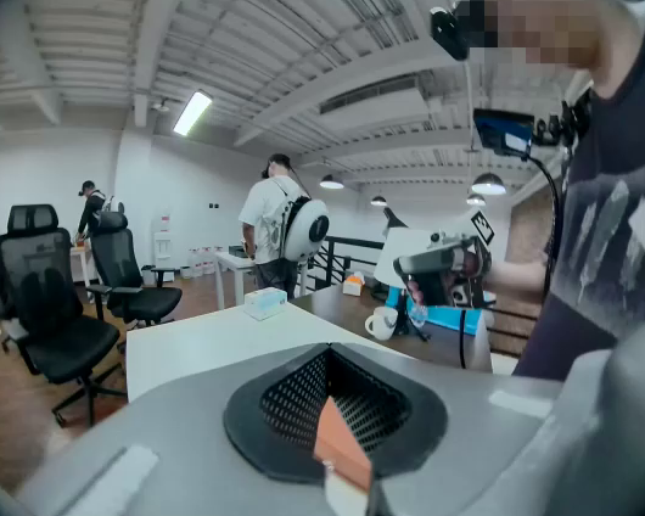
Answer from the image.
Seen from the camera, the point at 310,207 lies at a depth of 107.3 centimetres.
Between the point at 480,290 and the point at 279,253, the nearer to the camera turns out to be the point at 480,290.
From the camera's viewpoint, the closer of the point at 397,267 and the point at 382,399 is the point at 382,399.
Given the point at 446,340 and the point at 368,393, the farther one from the lens is the point at 446,340.
A string stretched from the point at 382,399 to the point at 368,393 would measure 1.0 centimetres.
